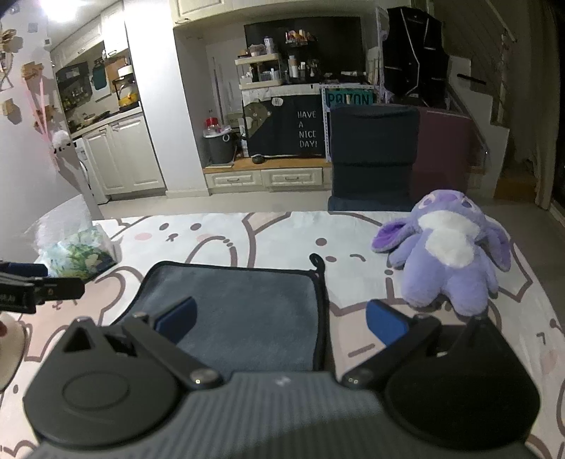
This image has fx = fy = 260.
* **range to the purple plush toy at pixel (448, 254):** 299 mm
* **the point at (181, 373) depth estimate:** 57 mm
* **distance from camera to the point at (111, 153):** 2089 mm
